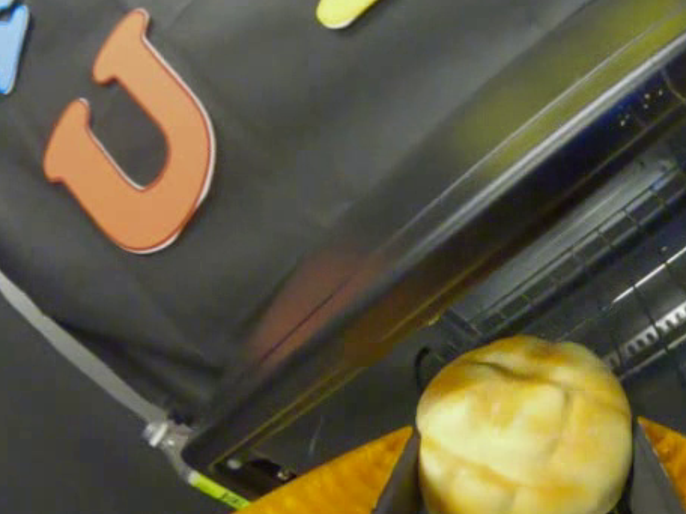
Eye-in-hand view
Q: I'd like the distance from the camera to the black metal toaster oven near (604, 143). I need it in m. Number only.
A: 0.077
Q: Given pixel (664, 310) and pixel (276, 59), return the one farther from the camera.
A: pixel (276, 59)
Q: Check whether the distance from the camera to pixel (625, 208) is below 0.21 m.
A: No.
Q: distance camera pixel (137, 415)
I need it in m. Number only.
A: 0.764
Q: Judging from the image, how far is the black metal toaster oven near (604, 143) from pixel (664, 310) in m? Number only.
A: 0.191
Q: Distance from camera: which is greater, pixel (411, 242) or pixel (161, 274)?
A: pixel (161, 274)
